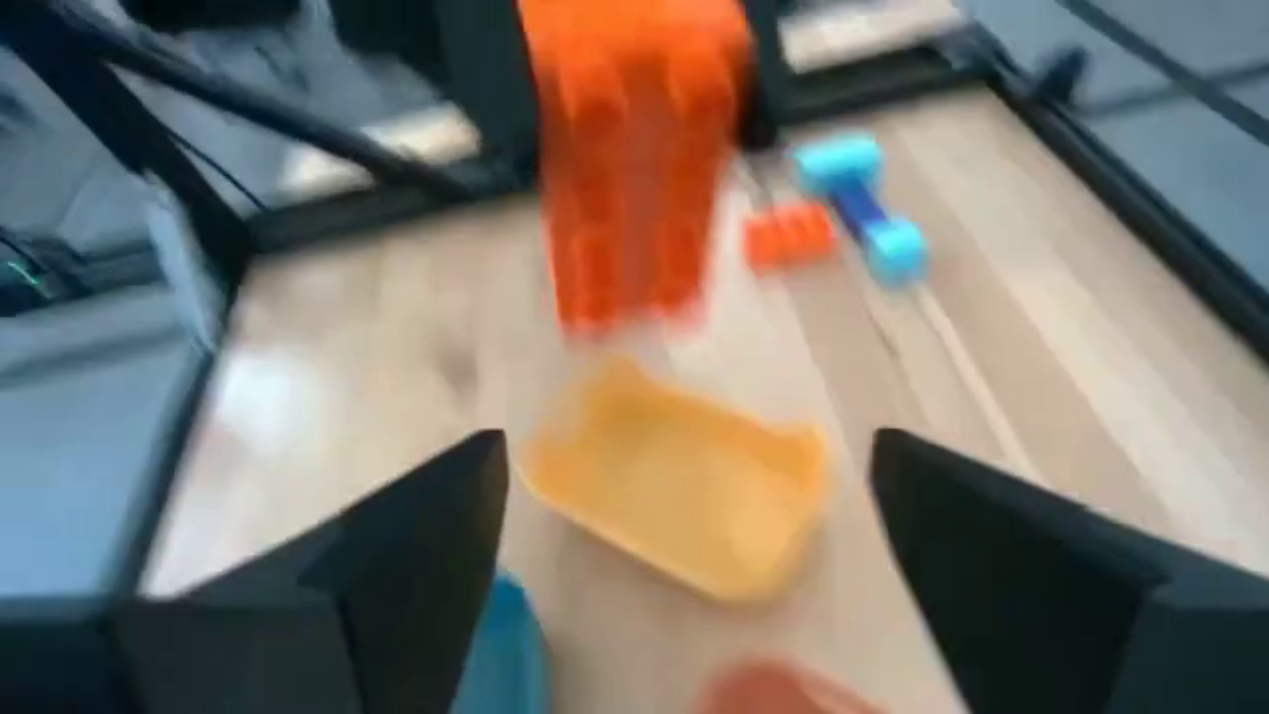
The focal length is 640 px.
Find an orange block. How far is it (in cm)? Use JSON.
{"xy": [641, 60], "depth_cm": 8.8}
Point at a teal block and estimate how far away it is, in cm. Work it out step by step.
Location: (835, 159)
Endpoints: (797, 170), (881, 156)
Size in the image = sqrt((881 - 797)**2 + (170 - 156)**2) = 85 px
Real size ~ 6.6 cm
Distance from the camera = focal length * real size / size in the image = 640 * 6.6 / 85 = 49.7 cm
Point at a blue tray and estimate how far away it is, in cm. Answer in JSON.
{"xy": [504, 673], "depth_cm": 33.4}
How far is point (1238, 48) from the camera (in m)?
1.84
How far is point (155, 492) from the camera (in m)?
0.46
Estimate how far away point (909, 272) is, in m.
0.45
